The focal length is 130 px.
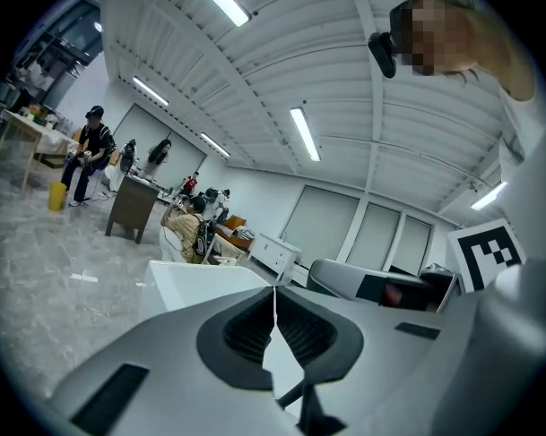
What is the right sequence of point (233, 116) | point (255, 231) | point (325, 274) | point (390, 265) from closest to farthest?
1. point (325, 274)
2. point (390, 265)
3. point (233, 116)
4. point (255, 231)

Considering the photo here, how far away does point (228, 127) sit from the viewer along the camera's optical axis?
331.8 centimetres

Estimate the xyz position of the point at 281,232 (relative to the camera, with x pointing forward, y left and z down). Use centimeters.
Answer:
(370.8, -24.7, 39.7)

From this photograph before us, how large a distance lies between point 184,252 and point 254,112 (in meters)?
2.51

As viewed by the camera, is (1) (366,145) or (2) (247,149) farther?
(2) (247,149)

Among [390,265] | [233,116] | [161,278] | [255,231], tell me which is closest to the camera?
[161,278]

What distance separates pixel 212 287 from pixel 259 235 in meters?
2.62

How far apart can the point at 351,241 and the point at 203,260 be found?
9.672ft

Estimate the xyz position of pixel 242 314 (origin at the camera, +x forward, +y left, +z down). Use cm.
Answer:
(7.4, 1.9, 6.1)

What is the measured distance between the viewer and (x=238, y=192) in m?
4.96

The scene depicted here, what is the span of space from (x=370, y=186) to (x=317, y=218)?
1525 millimetres

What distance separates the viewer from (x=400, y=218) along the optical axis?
2.40 m

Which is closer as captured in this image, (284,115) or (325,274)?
(325,274)

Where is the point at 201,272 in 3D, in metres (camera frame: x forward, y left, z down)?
(0.699, 0.415, 0.316)

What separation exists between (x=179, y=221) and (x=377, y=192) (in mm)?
3696

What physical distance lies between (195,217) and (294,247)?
2354mm

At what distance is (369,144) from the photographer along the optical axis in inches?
72.37

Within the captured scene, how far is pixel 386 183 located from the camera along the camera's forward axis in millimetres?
2398

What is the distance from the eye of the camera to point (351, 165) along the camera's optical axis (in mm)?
2595

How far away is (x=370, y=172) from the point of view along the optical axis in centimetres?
219.4

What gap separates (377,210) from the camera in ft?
9.03

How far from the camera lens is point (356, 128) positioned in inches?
67.40

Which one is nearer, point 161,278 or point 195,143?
point 161,278
